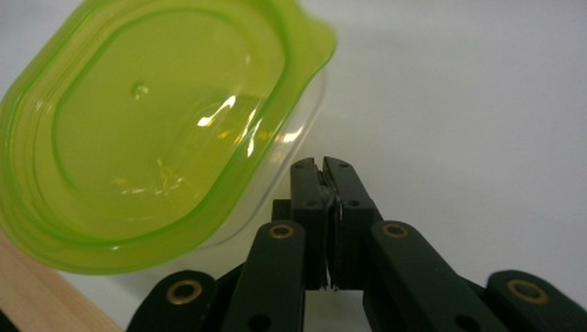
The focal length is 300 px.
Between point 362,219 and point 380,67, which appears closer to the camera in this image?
point 362,219

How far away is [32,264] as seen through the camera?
6.71 inches

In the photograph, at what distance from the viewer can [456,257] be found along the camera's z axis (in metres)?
0.121

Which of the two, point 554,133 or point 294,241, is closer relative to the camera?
point 294,241

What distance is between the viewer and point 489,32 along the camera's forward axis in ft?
0.482

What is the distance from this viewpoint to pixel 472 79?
0.142 metres

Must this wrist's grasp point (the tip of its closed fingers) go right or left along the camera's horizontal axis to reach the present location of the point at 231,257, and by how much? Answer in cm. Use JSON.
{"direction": "left", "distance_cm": 3.7}

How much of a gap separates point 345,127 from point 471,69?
0.067m

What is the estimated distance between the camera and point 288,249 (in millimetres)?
67

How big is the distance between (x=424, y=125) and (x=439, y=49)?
0.043 meters

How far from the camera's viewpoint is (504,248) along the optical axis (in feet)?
0.389

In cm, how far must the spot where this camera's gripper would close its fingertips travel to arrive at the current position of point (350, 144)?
3.9

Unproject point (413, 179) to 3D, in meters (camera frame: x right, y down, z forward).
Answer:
(0.055, 0.006, 0.136)

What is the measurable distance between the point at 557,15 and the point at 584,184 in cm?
8.3

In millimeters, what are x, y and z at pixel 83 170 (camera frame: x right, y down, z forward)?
(-124, 2, 178)

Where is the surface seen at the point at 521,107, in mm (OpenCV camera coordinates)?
(102, -27, 133)

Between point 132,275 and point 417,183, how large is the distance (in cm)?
14.2

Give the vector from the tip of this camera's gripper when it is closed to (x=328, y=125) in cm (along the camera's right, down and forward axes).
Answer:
(0.9, -2.9, 4.0)

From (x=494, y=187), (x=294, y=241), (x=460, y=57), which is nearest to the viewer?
(x=294, y=241)

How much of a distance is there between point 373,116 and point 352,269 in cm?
8.6

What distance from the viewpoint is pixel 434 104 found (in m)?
0.144

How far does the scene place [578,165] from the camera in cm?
12.0

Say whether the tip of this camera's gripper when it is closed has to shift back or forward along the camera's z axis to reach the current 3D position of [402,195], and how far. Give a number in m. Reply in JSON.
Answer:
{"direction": "forward", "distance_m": 0.022}

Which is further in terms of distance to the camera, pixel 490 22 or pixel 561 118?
pixel 490 22

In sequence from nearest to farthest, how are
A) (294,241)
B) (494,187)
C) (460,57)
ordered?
1. (294,241)
2. (494,187)
3. (460,57)

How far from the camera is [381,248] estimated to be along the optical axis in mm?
66

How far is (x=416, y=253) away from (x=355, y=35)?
0.137 meters
